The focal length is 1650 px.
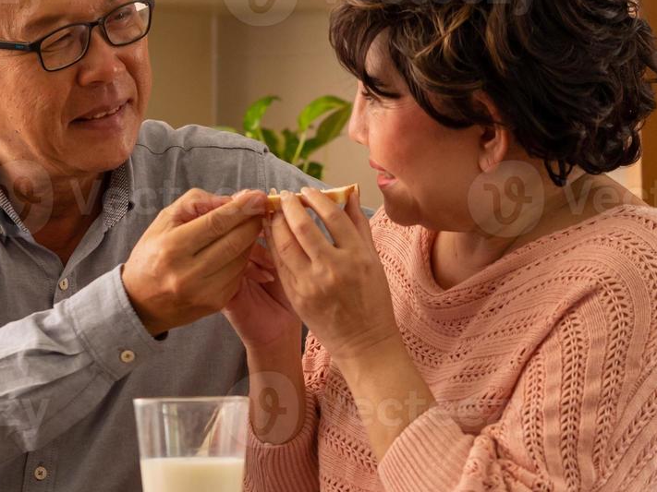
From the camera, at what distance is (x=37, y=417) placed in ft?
4.48

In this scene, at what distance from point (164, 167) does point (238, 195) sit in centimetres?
51

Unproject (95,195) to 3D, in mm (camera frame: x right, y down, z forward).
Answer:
(-251, -55, 1777)

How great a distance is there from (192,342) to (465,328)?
378 mm

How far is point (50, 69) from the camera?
1.69 meters

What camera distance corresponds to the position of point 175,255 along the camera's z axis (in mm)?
1323

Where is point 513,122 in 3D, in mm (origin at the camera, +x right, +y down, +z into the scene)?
(153, -102, 1361)

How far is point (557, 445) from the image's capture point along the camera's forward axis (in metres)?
1.19

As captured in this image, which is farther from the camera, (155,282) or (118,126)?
(118,126)

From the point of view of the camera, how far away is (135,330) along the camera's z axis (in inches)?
53.0

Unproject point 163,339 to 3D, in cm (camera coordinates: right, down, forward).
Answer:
(-16, 9, 155)

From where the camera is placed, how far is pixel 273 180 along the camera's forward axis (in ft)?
6.06

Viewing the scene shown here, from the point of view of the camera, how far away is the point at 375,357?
1.27 metres

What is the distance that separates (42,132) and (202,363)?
30 centimetres

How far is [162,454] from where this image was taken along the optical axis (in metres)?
1.05

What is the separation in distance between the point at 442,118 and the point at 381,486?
308 millimetres

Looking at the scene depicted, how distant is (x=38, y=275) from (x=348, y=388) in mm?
470

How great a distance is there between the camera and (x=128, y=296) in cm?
135

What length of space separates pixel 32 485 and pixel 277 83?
1.76 metres
